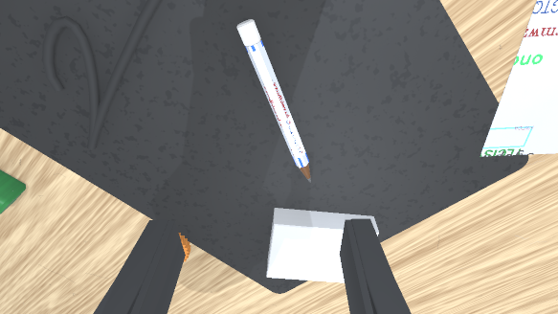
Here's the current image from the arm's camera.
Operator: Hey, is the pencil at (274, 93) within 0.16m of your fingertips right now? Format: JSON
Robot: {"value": true}
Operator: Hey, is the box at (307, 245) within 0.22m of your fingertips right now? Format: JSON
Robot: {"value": true}
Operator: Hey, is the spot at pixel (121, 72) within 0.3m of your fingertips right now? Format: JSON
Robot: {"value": true}
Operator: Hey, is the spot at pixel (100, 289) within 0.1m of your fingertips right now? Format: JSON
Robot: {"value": false}
